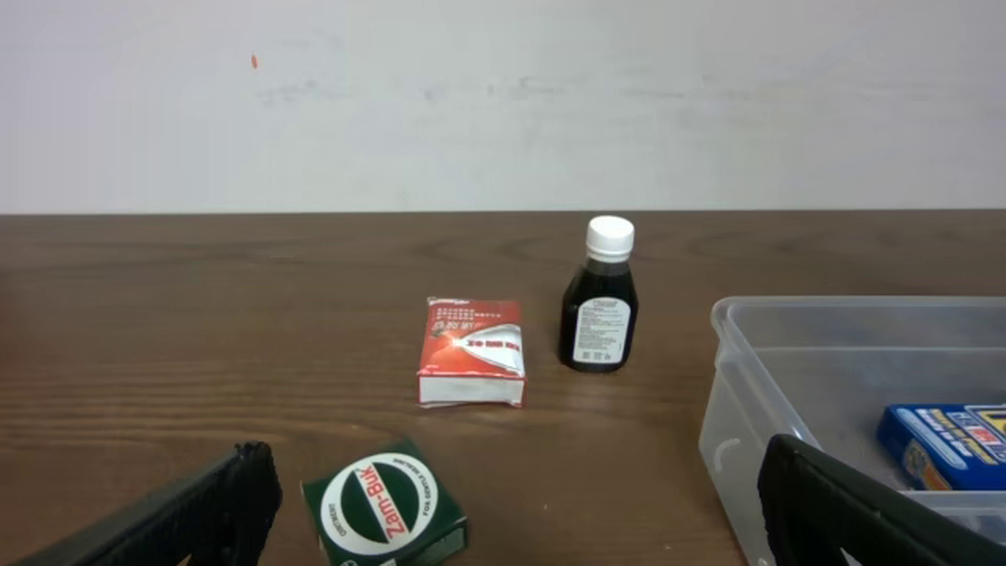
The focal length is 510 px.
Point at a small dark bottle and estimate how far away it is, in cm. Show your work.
Position in the image: (599, 299)
Opposite edges: (567, 290), (636, 297)
Size in the image = √((636 - 567)² + (297 - 290)²) = 69 px
Real size ≈ 4.6 cm
Depth = focal length × real size / size in the image = 510 × 4.6 / 69 = 34.0 cm
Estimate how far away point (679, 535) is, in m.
0.265
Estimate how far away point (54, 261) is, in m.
0.480
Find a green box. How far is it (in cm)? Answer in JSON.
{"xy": [389, 518], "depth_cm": 23.9}
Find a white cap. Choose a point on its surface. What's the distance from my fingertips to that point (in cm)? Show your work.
Where the fingertips would meet: pixel (501, 464), depth ≈ 9.5 cm
White cap: pixel (609, 228), depth ≈ 32.7 cm
Forward = object depth - fingertip depth = 32.7 - 9.5 = 23.2 cm
Right of the fingertips ≈ 6.6 cm
Down from the fingertips ≈ -6.9 cm
Total distance = √(forward² + right² + down²) = √(23.2² + 6.6² + (-6.9)²) = 25.1 cm
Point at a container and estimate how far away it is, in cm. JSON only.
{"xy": [826, 359], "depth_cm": 28.8}
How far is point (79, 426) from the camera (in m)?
0.311
